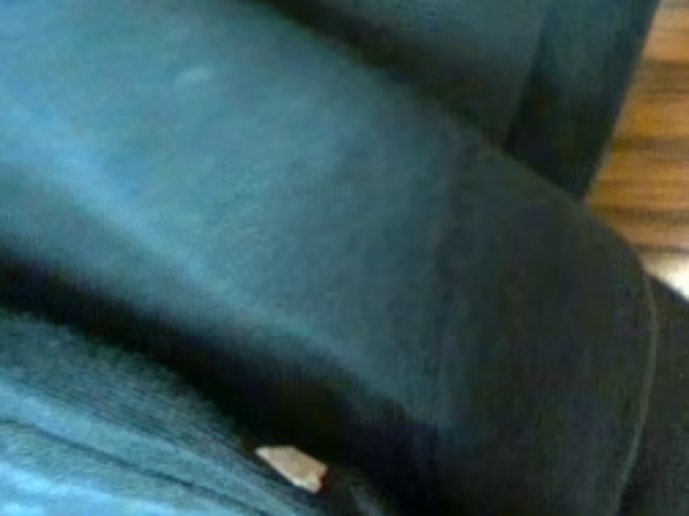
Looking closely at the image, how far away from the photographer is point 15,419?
0.461ft

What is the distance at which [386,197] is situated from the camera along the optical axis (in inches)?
4.11

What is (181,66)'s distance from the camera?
0.11 meters

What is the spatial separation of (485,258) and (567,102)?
0.79 inches

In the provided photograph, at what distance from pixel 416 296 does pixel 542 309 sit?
1.5cm

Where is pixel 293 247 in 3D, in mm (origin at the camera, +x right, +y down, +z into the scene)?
(-6, -1, 110)

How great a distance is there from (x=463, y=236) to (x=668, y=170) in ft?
0.08

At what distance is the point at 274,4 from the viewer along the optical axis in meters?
0.10

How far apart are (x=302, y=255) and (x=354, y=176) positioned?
1.2 centimetres

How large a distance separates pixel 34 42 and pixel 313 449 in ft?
0.20

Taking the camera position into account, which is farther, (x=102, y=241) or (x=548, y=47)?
(x=102, y=241)

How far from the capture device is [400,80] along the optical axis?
101 millimetres

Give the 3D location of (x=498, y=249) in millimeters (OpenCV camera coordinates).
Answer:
(18, -1, 102)

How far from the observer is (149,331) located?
0.13 metres

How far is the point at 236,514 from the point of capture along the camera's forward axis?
0.456ft

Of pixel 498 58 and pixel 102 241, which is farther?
pixel 102 241

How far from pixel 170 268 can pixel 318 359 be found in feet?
0.07

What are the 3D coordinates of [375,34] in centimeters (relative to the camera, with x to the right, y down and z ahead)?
(0.4, -2.5, 10.0)

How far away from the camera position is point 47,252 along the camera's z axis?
0.13 metres

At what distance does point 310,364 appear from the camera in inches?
4.60

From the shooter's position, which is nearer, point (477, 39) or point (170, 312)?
point (477, 39)
